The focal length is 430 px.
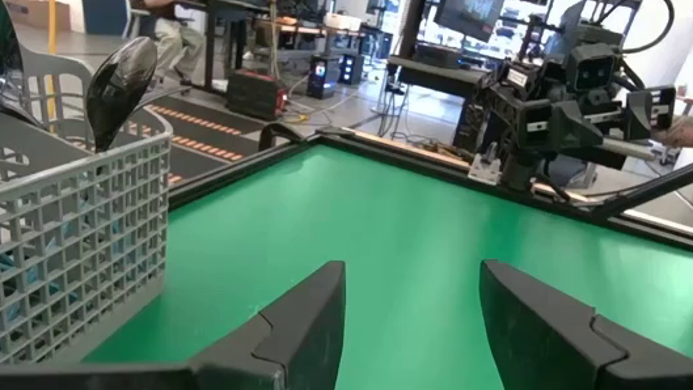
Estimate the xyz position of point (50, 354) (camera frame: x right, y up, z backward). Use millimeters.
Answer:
(-171, -92, -252)

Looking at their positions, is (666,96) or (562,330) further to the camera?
(666,96)

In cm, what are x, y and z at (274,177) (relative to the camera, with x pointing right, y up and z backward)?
(-10.1, 2.4, -60.8)

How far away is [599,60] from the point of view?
51.0 centimetres

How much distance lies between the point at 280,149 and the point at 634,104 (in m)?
0.497

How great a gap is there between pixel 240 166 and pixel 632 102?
50.0 cm

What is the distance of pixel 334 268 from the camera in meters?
0.098

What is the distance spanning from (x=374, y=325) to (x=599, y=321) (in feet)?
0.942

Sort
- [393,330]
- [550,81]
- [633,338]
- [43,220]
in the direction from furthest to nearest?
1. [550,81]
2. [393,330]
3. [43,220]
4. [633,338]

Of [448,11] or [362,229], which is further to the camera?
[448,11]

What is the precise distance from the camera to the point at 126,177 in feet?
0.893

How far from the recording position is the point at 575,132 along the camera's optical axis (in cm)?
48.8

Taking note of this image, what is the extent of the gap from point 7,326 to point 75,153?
116 mm

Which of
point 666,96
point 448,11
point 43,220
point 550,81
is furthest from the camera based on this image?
point 448,11

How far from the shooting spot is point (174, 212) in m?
0.463

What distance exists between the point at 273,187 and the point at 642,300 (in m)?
0.471

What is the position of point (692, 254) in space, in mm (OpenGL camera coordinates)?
(548, -94, -628)

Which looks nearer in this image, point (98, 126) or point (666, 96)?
point (98, 126)

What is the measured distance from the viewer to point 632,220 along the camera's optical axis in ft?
2.293

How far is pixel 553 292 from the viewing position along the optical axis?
3.19 inches

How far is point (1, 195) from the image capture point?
0.197 m

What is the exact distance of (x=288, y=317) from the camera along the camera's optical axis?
73 mm

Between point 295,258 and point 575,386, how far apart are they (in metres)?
0.368
